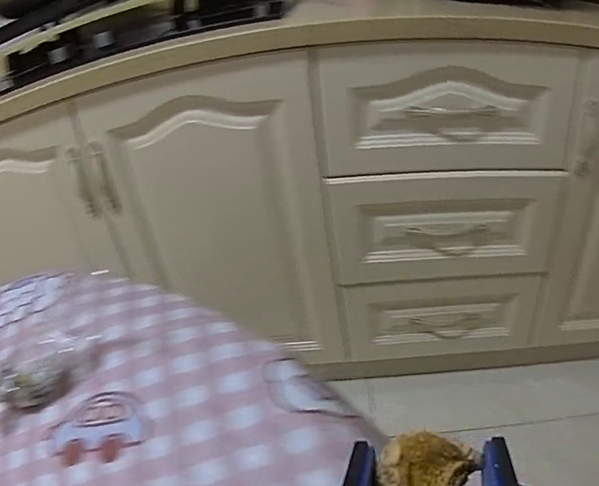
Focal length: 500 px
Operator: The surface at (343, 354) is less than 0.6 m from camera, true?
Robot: no
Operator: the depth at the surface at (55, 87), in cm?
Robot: approx. 72 cm
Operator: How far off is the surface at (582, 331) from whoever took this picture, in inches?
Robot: approx. 37 in
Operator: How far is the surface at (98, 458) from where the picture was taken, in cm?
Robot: approx. 23 cm
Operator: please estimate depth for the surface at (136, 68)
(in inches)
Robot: approx. 28 in
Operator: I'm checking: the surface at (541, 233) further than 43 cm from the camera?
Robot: yes
